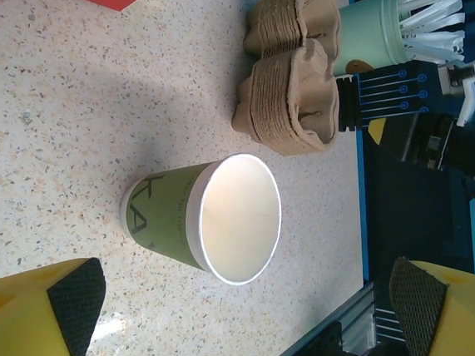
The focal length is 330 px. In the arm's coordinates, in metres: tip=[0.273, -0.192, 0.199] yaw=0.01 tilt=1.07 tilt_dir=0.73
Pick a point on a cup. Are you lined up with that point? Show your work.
Cup: pixel (173, 214)
Spot straight below the gripper: (12, 235)
Offset right in the image ≈ 0.063 m
Offset up in the image ≈ 0.014 m
Image right, in the arm's axes = (cos(yaw), sin(yaw)) = (cos(0.01), sin(0.01)) = (1.000, 0.010)
Image up, in the arm's axes = (-sin(yaw), cos(yaw)) = (-0.010, 1.000)
Move = offset right × image right + offset up × image up = 0.063 × (1.000, 0.010) + 0.014 × (-0.010, 1.000) = (0.063, 0.015) m
New position = tip + move = (0.273, -0.192) + (0.063, 0.015) = (0.336, -0.177) m
Length of the move = √(0.063² + 0.015²) = 0.065 m
Lined up (within 0.02 m)? 0.065 ≥ 0.02, so no
